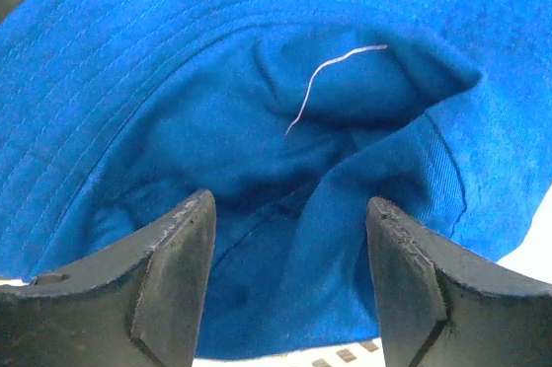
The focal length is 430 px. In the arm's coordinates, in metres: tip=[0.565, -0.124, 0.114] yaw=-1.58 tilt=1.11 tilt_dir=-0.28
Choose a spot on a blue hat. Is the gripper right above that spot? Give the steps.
Blue hat: at (121, 103)
Where the gripper would land: (241, 208)
Offset right in the picture ≈ -0.054 m
Offset up in the picture ≈ 0.036 m
Picture right, in the arm's axes = (cos(yaw), sin(yaw)) = (cos(-1.58), sin(-1.58)) = (-0.009, -1.000)
Picture up, in the arm's axes = (-sin(yaw), cos(yaw)) = (1.000, -0.009)
Move = offset right × picture right + offset up × picture up = -0.054 × (-0.009, -1.000) + 0.036 × (1.000, -0.009) = (0.036, 0.054) m
Goal = tip + move = (0.565, -0.124) + (0.036, 0.054) = (0.601, -0.070) m
Distance to move = √(0.036² + 0.054²) = 0.065 m
Lined up (within 0.02 m)? 0.065 ≥ 0.02, so no
